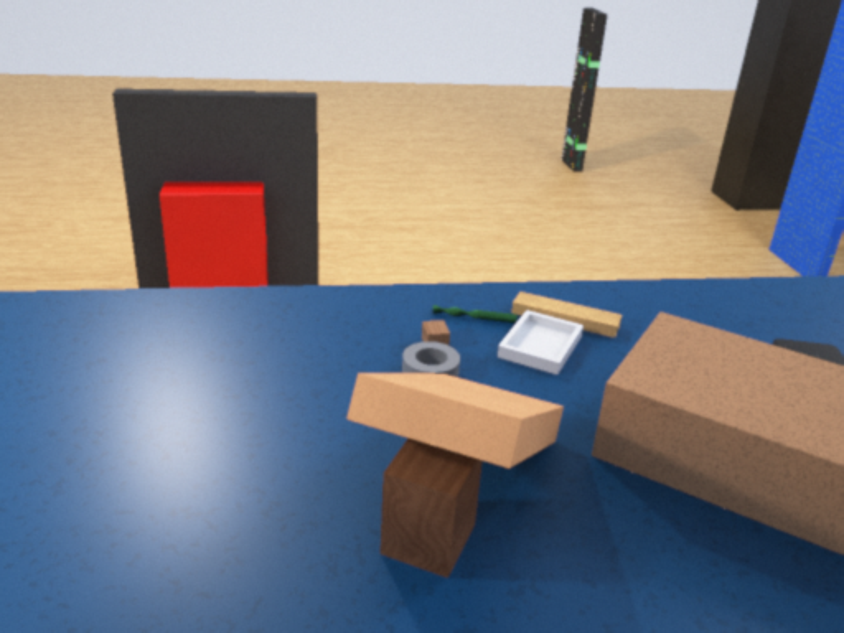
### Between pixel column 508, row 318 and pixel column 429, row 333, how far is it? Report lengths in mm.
Around 111 mm

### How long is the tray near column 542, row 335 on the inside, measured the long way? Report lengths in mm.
Around 77 mm

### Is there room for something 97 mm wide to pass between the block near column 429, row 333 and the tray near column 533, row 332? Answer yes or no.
No

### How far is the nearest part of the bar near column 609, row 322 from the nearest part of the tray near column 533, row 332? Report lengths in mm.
Around 12 mm

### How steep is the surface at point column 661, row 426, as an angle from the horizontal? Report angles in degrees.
Around 90°

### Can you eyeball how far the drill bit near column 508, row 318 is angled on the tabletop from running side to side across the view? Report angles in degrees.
Around 8°

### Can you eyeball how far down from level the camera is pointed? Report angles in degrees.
Around 29°

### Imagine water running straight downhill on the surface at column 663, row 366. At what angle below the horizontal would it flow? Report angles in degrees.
Around 0°

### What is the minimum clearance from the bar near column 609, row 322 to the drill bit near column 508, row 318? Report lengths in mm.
Around 15 mm

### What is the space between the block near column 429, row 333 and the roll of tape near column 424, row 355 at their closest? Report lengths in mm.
Around 12 mm

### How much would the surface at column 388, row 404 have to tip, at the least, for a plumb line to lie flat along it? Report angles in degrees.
Around 31°

